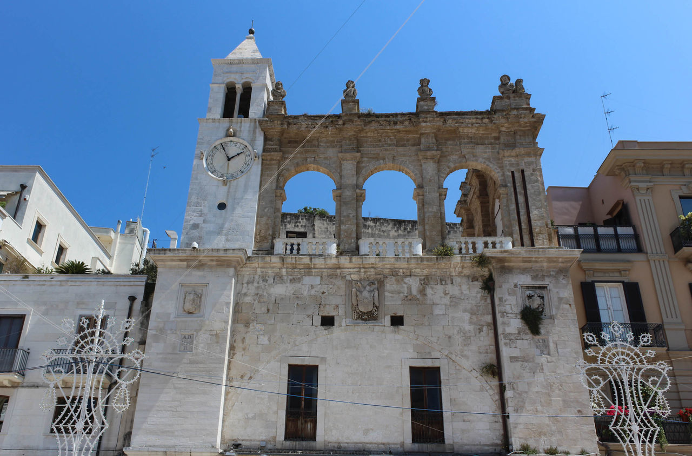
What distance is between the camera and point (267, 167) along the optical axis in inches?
794

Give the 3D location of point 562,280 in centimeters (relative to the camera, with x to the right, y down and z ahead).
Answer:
(600, 145, 1712)

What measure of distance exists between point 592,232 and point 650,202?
2.18m

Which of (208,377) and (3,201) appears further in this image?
(3,201)

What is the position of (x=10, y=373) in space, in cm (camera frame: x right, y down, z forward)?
(-908, 392, 1670)

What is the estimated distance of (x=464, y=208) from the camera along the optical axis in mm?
24719

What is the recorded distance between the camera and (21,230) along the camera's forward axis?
22.5 meters

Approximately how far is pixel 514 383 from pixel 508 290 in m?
2.57

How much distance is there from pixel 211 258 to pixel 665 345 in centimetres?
1335

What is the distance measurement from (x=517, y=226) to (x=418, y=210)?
3.03 metres

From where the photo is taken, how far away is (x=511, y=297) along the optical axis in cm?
1691

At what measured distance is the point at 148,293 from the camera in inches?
714

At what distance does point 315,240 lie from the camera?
59.9 ft

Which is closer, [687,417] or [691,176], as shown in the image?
[687,417]

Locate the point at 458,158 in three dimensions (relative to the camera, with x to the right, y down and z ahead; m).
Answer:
(3.66, -2.27, 20.08)

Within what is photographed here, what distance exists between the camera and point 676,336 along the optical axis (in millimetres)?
18312

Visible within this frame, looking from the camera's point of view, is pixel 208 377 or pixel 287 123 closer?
pixel 208 377

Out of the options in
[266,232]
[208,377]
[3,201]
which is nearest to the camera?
[208,377]

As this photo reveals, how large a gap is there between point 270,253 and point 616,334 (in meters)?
9.77

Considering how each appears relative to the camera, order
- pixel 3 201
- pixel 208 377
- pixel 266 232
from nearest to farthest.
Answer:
pixel 208 377, pixel 266 232, pixel 3 201

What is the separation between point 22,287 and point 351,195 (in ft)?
33.6

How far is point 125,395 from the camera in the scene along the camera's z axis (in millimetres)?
16828

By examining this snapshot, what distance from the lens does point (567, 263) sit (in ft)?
56.4
